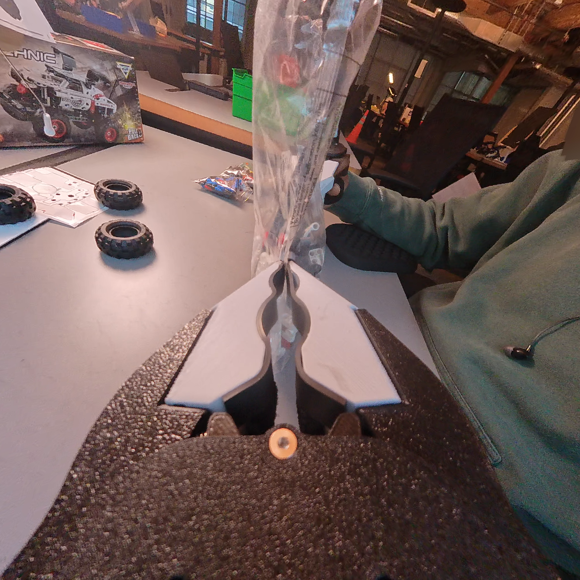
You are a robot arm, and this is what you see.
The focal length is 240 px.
| range the toy truck box at pixel x=69, y=94 to the grey table at pixel x=78, y=314 | 0.423 m. |
| the white sticker sheet at pixel x=56, y=194 ↔ the spot at x=378, y=234 distance | 0.505 m. |
| range delta the toy truck box at pixel x=69, y=94 minus the spot at x=16, y=375 | 0.225 m. |
| the white sticker sheet at pixel x=56, y=194 distance from lens | 0.325 m. |
| depth at the small packet at pixel x=226, y=185 | 0.445 m. |
| est. distance the spot at x=16, y=375 to the small packet at pixel x=226, y=185 | 0.378 m. |
| farther from lens, the spot at x=411, y=40 or the grey table at pixel x=78, y=314 | The spot at x=411, y=40. |
| closer to camera (the spot at x=249, y=166 vs the spot at x=95, y=293) | The spot at x=95, y=293. |
